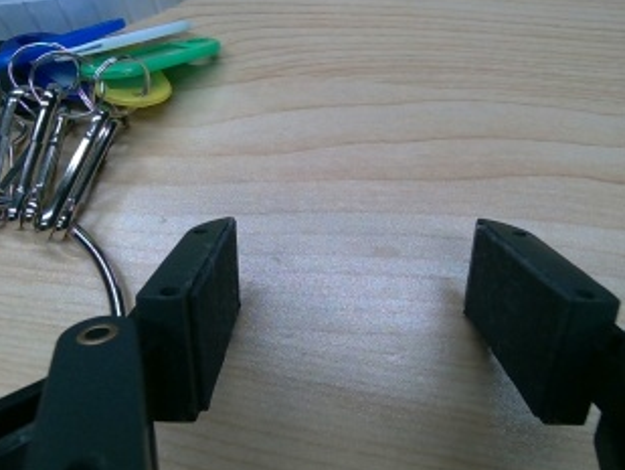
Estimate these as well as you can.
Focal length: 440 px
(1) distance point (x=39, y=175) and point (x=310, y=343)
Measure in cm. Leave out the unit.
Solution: 8.6
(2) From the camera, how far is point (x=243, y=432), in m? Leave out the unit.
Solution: 0.094
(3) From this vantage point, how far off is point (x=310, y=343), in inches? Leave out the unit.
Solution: 4.1
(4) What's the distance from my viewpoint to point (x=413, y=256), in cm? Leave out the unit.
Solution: 11.4
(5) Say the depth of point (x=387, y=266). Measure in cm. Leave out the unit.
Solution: 11.3
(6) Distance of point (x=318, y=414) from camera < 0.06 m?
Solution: Nope.
